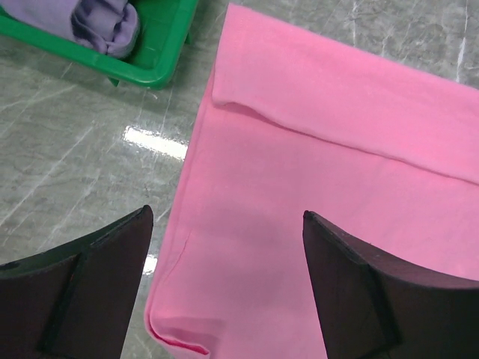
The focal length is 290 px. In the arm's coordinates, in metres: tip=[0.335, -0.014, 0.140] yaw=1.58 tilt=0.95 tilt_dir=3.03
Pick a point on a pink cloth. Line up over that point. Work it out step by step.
Pink cloth: at (313, 123)
Where the gripper would land: (210, 208)
Error right in the picture ~ 0.100 m
Error up in the picture ~ 0.084 m
Picture right, in the arm's axes = (cos(yaw), sin(yaw)) = (cos(1.58), sin(1.58)) = (-0.009, 1.000)
Picture up, in the arm's axes = (-sin(yaw), cos(yaw)) = (-1.000, -0.009)
Move = error right * picture right + error up * picture up = 0.100 * (-0.009, 1.000) + 0.084 * (-1.000, -0.009) = (-0.085, 0.099) m
Goal = tip + move = (0.335, -0.014) + (-0.085, 0.099) = (0.250, 0.085) m
Length of the move = sqrt((-0.085)**2 + 0.099**2) = 0.130 m
Already lined up (within 0.02 m)? 0.130 >= 0.02, so no
